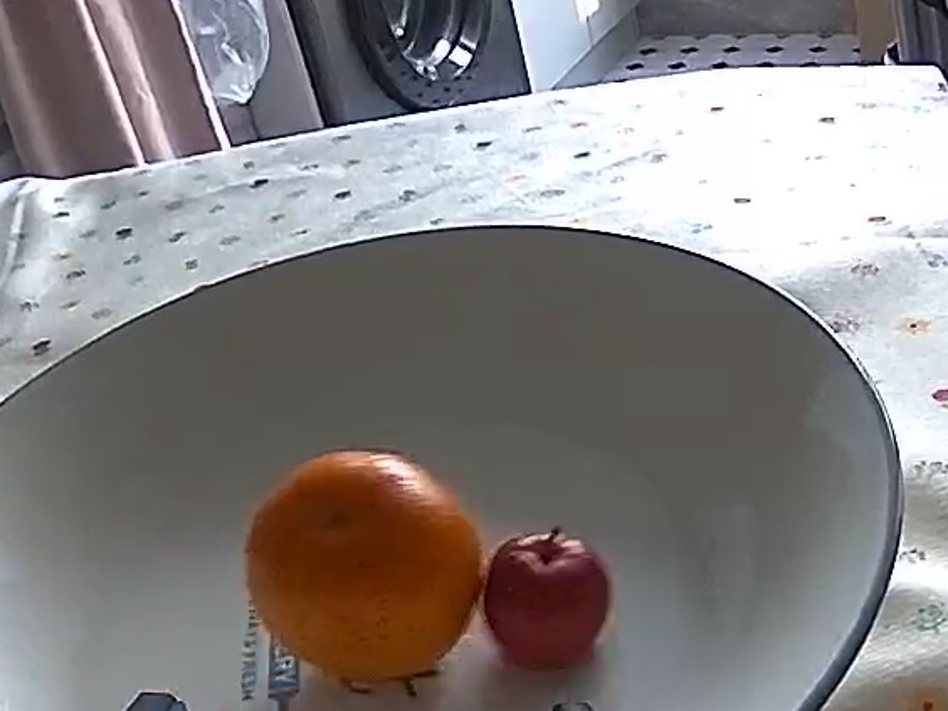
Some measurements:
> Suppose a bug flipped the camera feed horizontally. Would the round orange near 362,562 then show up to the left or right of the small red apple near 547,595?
right
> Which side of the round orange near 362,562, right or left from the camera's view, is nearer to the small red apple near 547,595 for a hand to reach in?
right
